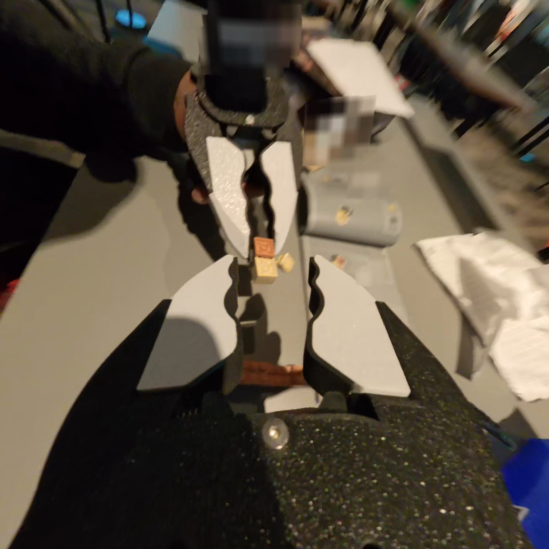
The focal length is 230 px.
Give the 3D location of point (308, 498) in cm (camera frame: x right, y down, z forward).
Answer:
(0.6, 4.0, 4.1)

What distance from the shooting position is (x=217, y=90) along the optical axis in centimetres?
16.7

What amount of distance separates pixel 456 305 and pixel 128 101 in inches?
17.68

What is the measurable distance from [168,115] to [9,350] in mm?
228

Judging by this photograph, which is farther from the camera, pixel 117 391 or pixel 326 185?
pixel 326 185

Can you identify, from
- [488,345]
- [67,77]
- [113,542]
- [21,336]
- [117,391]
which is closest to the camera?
[113,542]

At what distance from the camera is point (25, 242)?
7.69 inches

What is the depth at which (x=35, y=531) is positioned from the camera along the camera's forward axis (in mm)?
40

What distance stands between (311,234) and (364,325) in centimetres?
21.9

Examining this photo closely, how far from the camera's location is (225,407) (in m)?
0.057

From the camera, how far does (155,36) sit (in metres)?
0.409

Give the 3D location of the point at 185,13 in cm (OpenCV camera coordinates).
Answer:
(-19.0, -55.9, 49.3)

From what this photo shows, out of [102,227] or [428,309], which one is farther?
[428,309]

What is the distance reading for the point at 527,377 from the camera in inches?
10.68

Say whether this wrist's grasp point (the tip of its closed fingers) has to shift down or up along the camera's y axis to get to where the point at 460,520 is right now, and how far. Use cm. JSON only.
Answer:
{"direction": "down", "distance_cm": 5.1}

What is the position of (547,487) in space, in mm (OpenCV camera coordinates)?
(211, 165, 178)

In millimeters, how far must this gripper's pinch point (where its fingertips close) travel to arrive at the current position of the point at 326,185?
211

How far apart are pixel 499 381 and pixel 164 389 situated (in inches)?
14.89

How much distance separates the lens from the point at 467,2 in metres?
2.389

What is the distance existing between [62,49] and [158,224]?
0.534ft

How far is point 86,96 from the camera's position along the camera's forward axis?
0.708 ft

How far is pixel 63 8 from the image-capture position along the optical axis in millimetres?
359

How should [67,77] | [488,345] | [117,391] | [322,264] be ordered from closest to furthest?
[117,391]
[322,264]
[67,77]
[488,345]

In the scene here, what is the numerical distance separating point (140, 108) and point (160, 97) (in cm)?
2.4

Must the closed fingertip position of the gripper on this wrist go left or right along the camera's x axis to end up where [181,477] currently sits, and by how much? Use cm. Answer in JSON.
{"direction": "left", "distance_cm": 1.7}

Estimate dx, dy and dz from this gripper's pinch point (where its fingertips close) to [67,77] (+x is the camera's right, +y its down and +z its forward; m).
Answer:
(-0.185, -0.166, 0.062)
